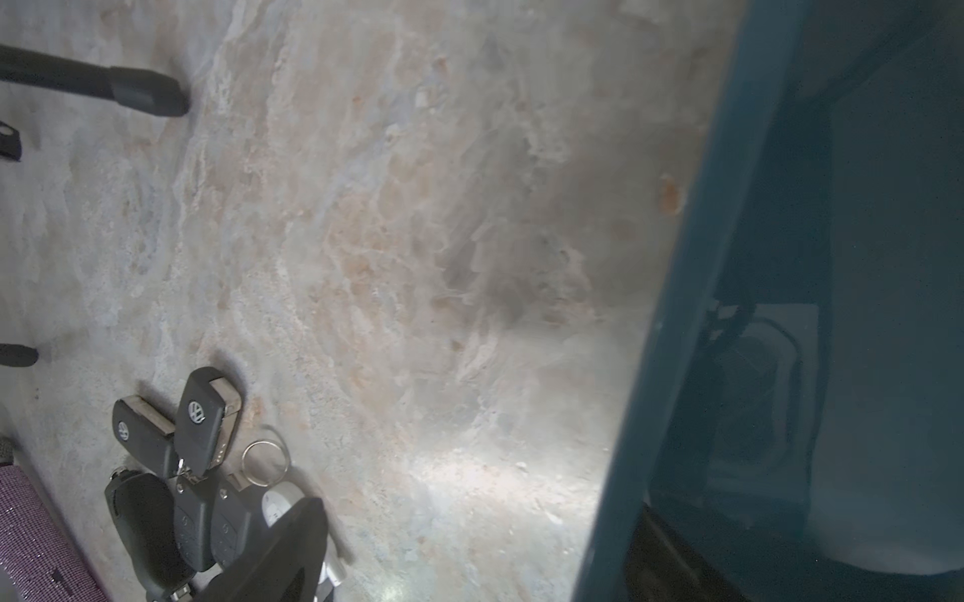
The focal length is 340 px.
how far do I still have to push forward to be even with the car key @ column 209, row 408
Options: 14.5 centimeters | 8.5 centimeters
8.5 centimeters
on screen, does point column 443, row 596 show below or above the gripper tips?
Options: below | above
below
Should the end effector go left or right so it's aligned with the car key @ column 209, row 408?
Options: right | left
left
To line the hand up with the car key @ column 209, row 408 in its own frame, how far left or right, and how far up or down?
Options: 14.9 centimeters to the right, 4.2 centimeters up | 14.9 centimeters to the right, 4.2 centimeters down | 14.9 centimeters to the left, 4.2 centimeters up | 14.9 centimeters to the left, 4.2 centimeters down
14.9 centimeters to the left, 4.2 centimeters down
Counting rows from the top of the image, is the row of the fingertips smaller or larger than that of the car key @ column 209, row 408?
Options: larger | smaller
larger
